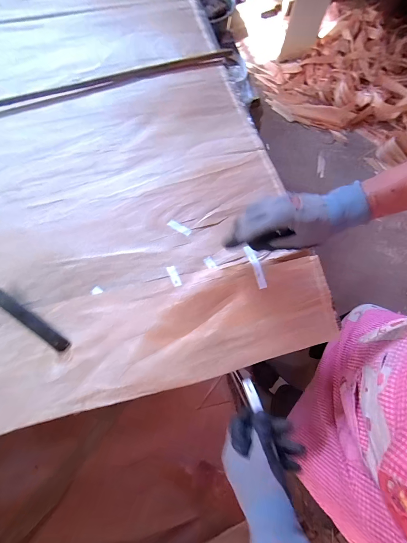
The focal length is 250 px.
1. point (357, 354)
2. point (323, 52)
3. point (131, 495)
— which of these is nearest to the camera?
point (357, 354)

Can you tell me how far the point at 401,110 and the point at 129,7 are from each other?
166.0cm

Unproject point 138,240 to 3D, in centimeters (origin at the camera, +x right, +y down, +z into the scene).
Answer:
(-11.6, -5.6, 44.6)

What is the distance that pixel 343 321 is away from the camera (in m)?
0.696

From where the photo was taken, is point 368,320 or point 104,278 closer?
point 104,278

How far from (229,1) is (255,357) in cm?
110.2

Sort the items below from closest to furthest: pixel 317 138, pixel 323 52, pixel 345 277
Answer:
pixel 345 277
pixel 317 138
pixel 323 52

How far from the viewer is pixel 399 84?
5.159ft

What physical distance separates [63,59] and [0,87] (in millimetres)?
162

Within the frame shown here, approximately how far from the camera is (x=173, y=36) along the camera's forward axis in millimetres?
647

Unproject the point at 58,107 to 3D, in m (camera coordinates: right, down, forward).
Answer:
(-0.322, -0.366, 0.553)

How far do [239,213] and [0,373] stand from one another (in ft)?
1.557

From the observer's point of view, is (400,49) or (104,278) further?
(400,49)

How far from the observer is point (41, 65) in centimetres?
61.1

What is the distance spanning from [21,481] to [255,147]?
132.8 cm

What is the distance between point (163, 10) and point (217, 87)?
0.323 meters

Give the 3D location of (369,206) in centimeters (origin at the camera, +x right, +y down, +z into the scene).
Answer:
(20.4, -8.0, 30.5)

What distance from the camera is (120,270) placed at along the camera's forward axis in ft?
1.402

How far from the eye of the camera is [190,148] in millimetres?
524

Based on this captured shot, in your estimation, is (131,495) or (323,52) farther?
(323,52)

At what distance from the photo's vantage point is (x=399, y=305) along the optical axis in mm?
1195

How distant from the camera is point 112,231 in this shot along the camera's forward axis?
1.481 feet

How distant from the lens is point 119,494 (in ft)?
2.929
